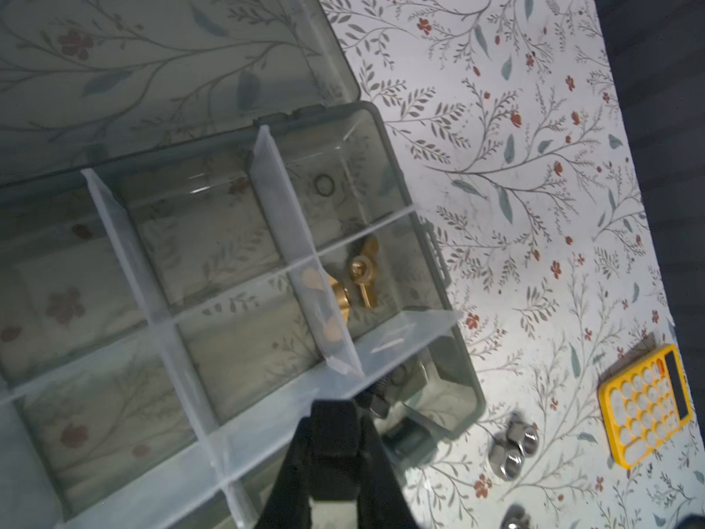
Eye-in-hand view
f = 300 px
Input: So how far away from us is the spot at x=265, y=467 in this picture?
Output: approx. 176 millimeters
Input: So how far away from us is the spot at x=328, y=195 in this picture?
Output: approx. 212 millimeters
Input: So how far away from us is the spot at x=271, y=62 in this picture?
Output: approx. 202 millimeters
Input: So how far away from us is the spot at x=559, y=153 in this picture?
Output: approx. 344 millimeters
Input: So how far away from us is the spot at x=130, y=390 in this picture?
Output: approx. 151 millimeters
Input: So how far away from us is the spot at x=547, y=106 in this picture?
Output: approx. 342 millimeters
